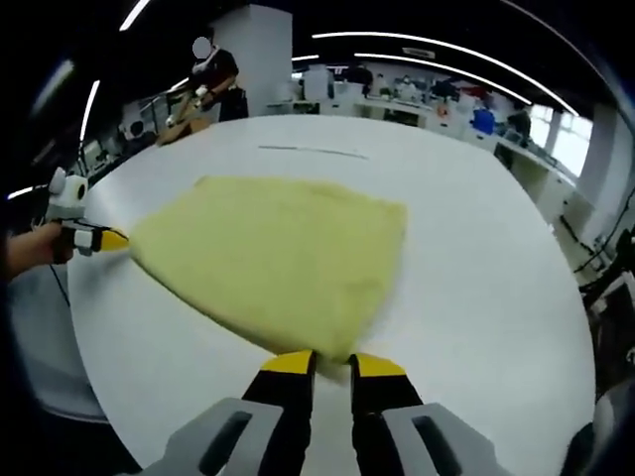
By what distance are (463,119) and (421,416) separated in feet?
8.202

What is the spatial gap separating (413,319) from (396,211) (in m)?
0.140

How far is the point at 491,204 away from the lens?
0.291 metres

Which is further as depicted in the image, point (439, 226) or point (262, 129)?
point (262, 129)

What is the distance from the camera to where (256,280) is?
173mm

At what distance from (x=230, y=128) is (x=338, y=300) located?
104.6 centimetres

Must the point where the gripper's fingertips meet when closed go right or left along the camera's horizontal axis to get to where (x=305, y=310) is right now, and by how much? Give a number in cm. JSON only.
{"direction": "left", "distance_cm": 2.9}

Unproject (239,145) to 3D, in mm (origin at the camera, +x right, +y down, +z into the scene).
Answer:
(-264, -328, 522)

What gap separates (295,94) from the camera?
1995 mm

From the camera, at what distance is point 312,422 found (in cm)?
9.8

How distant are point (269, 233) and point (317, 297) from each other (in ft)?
0.317

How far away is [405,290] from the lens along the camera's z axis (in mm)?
171

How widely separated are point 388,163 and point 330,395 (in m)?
0.406

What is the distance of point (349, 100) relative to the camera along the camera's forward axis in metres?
1.840

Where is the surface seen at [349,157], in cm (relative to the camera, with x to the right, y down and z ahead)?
(4.4, -20.5, 40.2)

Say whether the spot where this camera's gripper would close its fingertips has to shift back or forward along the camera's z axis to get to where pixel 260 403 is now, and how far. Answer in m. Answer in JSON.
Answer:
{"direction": "back", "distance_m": 0.070}

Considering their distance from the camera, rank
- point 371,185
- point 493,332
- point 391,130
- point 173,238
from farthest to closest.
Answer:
point 391,130, point 371,185, point 173,238, point 493,332

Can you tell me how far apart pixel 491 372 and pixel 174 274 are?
1.004ft

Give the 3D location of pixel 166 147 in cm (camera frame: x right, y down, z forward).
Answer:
(-90.8, -60.8, 79.6)

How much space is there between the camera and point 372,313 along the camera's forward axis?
0.153 meters

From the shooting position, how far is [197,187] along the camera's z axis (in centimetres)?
31.2

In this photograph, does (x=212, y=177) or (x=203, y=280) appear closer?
(x=203, y=280)

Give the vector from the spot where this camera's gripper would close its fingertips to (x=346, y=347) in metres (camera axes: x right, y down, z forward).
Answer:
(0.001, 0.006, 0.002)

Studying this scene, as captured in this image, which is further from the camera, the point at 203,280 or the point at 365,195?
the point at 365,195

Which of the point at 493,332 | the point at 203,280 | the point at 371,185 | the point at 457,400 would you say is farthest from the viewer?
the point at 371,185

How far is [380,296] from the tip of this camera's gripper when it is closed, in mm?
51

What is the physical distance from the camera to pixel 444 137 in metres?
0.686
